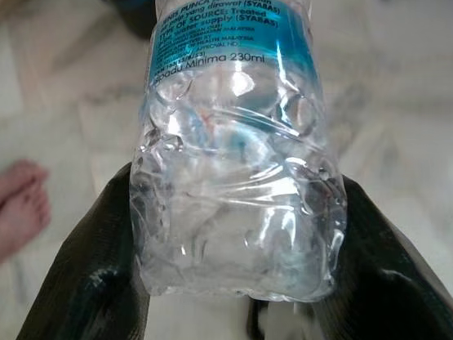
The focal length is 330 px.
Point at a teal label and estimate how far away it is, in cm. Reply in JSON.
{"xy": [229, 26], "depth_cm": 7.8}
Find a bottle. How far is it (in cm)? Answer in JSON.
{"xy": [238, 198], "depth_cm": 6.4}
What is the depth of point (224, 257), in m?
0.064
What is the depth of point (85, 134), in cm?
79.7
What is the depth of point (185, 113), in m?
0.073
